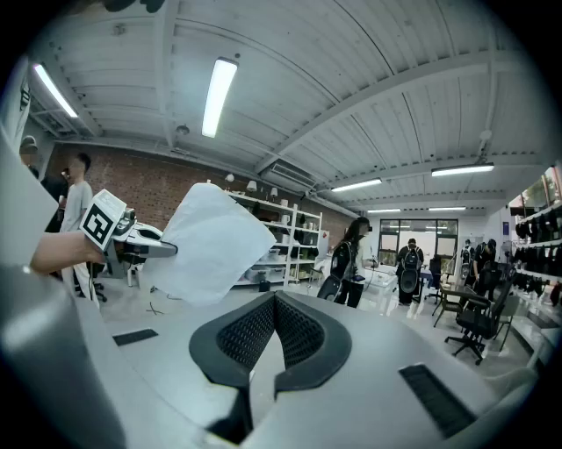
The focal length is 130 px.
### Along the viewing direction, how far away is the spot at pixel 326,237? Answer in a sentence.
The z-distance from the camera to the spot at pixel 326,237 is 12.8 feet.

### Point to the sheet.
211,245

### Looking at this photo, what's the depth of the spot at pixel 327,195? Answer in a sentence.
The z-distance from the camera to the spot at pixel 327,195 is 14.9 feet.

